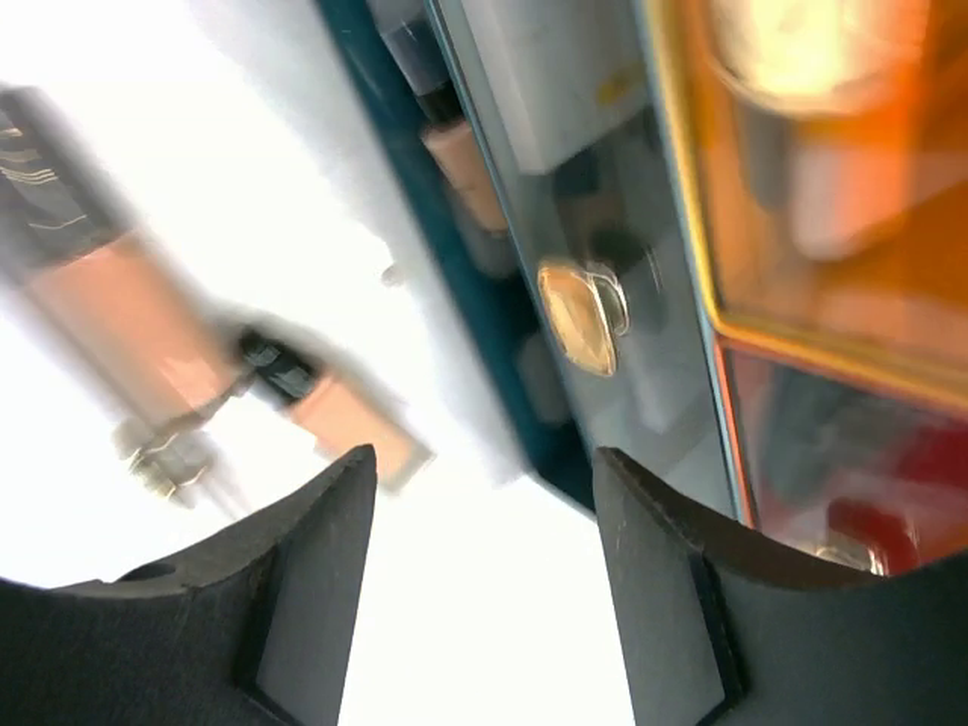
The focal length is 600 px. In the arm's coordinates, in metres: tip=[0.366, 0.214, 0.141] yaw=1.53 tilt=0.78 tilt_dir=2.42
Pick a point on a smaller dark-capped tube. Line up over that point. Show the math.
Smaller dark-capped tube: pixel (325, 406)
Where the gripper would land: (310, 344)
Error right in the image: about 0.005 m
Error up in the image: about -0.032 m
Image right, in the arm's axes = (cos(yaw), sin(yaw)) = (cos(1.53), sin(1.53)) = (0.041, 0.999)
Image up, in the arm's axes = (-sin(yaw), cos(yaw)) = (-0.999, 0.041)
Move = error right * image right + error up * image up = 0.005 * (0.041, 0.999) + (-0.032) * (-0.999, 0.041) = (0.032, 0.004) m
New position = tip + move = (0.366, 0.214) + (0.032, 0.004) = (0.398, 0.218) m
Distance to move = sqrt(0.032^2 + 0.004^2) = 0.032 m
Lined up already (within 0.02 m)? 0.032 >= 0.02, so no
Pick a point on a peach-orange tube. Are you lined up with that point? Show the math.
Peach-orange tube: pixel (106, 303)
Where the gripper would land: (310, 344)
Error right in the image: about -0.078 m
Error up in the image: about 0.027 m
Image right, in the arm's axes = (cos(yaw), sin(yaw)) = (cos(1.53), sin(1.53)) = (0.041, 0.999)
Image up, in the arm's axes = (-sin(yaw), cos(yaw)) = (-0.999, 0.041)
Move = error right * image right + error up * image up = -0.078 * (0.041, 0.999) + 0.027 * (-0.999, 0.041) = (-0.030, -0.077) m
New position = tip + move = (0.366, 0.214) + (-0.030, -0.077) = (0.336, 0.137) m
Distance to move = sqrt((-0.030)^2 + (-0.077)^2) = 0.083 m
Lined up (within 0.02 m)? 0.083 >= 0.02, so no
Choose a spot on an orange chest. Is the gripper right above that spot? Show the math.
Orange chest: pixel (847, 197)
Where the gripper would land: (310, 344)
Error right in the image: about 0.063 m
Error up in the image: about 0.062 m
Image right, in the arm's axes = (cos(yaw), sin(yaw)) = (cos(1.53), sin(1.53)) = (0.041, 0.999)
Image up, in the arm's axes = (-sin(yaw), cos(yaw)) = (-0.999, 0.041)
Move = error right * image right + error up * image up = 0.063 * (0.041, 0.999) + 0.062 * (-0.999, 0.041) = (-0.059, 0.065) m
New position = tip + move = (0.366, 0.214) + (-0.059, 0.065) = (0.307, 0.279) m
Distance to move = sqrt((-0.059)^2 + 0.065^2) = 0.088 m
Lined up (within 0.02 m)? 0.088 >= 0.02, so no
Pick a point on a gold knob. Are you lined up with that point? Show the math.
Gold knob: pixel (583, 315)
Where the gripper would land: (310, 344)
Error right in the image: about 0.060 m
Error up in the image: about 0.025 m
Image right, in the arm's axes = (cos(yaw), sin(yaw)) = (cos(1.53), sin(1.53)) = (0.041, 0.999)
Image up, in the arm's axes = (-sin(yaw), cos(yaw)) = (-0.999, 0.041)
Move = error right * image right + error up * image up = 0.060 * (0.041, 0.999) + 0.025 * (-0.999, 0.041) = (-0.023, 0.061) m
New position = tip + move = (0.366, 0.214) + (-0.023, 0.061) = (0.343, 0.275) m
Distance to move = sqrt((-0.023)^2 + 0.061^2) = 0.065 m
Lined up (within 0.02 m)? 0.065 >= 0.02, so no
